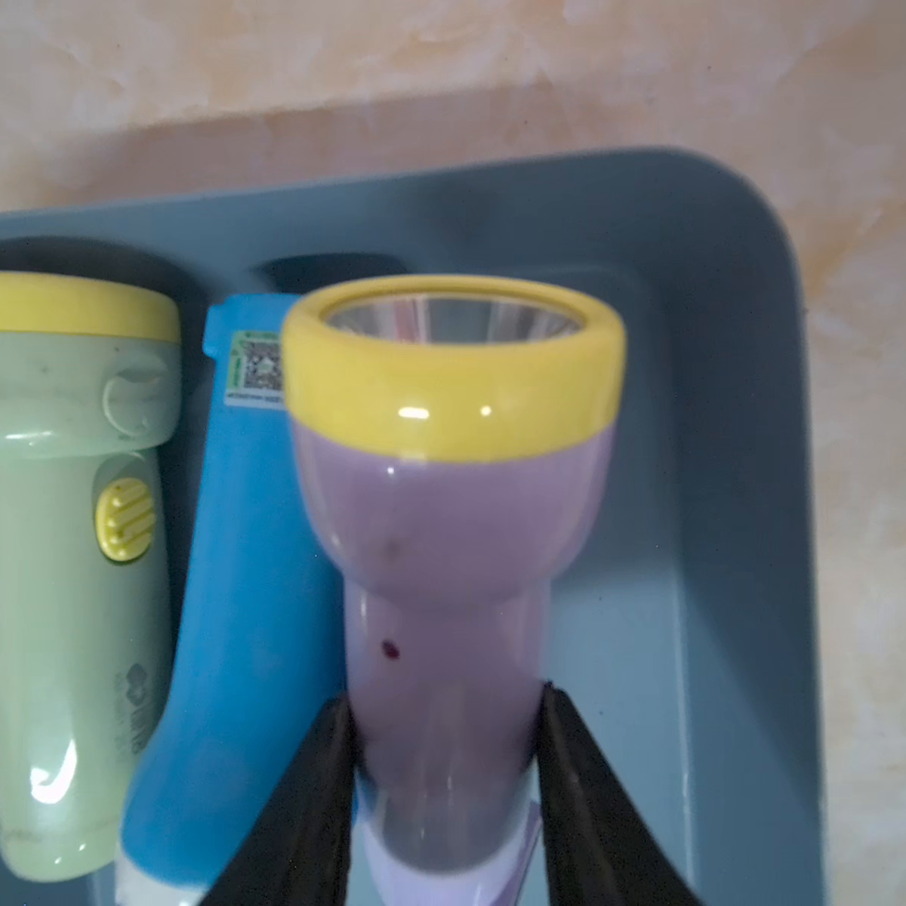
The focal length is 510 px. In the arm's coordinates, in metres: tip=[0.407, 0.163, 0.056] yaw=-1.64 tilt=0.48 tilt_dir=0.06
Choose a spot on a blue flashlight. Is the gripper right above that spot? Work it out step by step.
Blue flashlight: pixel (242, 628)
Spot straight below the gripper: (462, 643)
Offset right in the image: about -0.039 m
Offset up in the image: about 0.017 m
Image right, in the arm's axes = (cos(yaw), sin(yaw)) = (cos(-1.64), sin(-1.64)) = (-0.069, -0.998)
Image up, in the arm's axes = (-sin(yaw), cos(yaw)) = (0.998, -0.069)
Move = offset right * image right + offset up * image up = -0.039 * (-0.069, -0.998) + 0.017 * (0.998, -0.069) = (0.020, 0.038) m
New position = tip + move = (0.407, 0.163) + (0.020, 0.038) = (0.427, 0.201) m
Distance to move = sqrt(0.020^2 + 0.038^2) = 0.043 m
Lined up (within 0.02 m)? 0.043 >= 0.02, so no
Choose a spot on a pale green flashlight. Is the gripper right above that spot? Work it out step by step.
Pale green flashlight: pixel (54, 587)
Spot straight below the gripper: (462, 643)
Offset right in the image: about -0.084 m
Offset up in the image: about 0.021 m
Image right, in the arm's axes = (cos(yaw), sin(yaw)) = (cos(-1.64), sin(-1.64)) = (-0.069, -0.998)
Image up, in the arm's axes = (-sin(yaw), cos(yaw)) = (0.998, -0.069)
Move = offset right * image right + offset up * image up = -0.084 * (-0.069, -0.998) + 0.021 * (0.998, -0.069) = (0.027, 0.082) m
New position = tip + move = (0.407, 0.163) + (0.027, 0.082) = (0.434, 0.245) m
Distance to move = sqrt(0.027^2 + 0.082^2) = 0.086 m
Lined up (within 0.02 m)? 0.086 >= 0.02, so no
